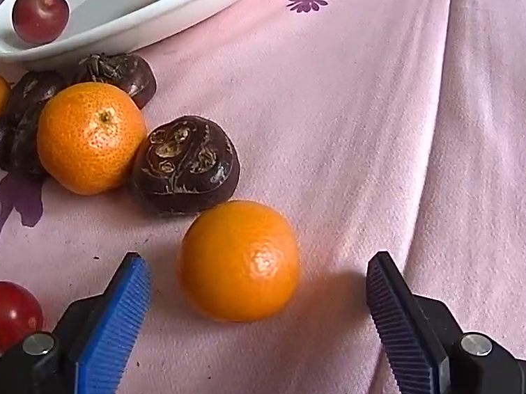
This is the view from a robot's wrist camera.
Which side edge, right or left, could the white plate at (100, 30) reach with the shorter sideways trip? Left
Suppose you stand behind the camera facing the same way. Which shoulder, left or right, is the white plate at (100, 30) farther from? Right
